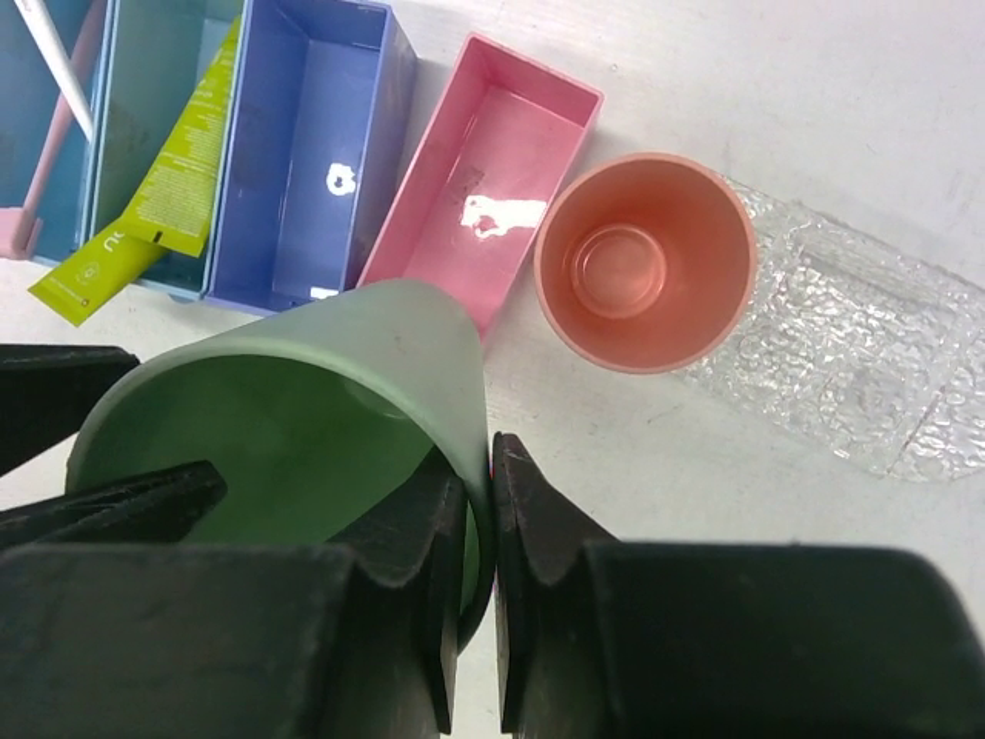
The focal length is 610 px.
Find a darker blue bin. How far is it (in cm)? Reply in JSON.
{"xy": [327, 65], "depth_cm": 37.3}
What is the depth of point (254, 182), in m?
0.35
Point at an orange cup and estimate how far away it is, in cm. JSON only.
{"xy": [644, 257], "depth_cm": 36.2}
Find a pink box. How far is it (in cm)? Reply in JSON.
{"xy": [511, 123], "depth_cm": 36.2}
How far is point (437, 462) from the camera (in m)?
0.12
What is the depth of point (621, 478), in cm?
38.8
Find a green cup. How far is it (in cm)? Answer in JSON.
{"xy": [316, 404], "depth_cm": 19.9}
